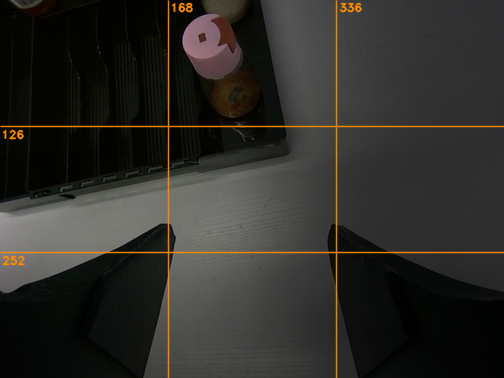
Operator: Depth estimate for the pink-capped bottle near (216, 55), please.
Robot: 27.1 cm
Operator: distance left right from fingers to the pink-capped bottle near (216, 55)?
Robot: 3.0 cm left
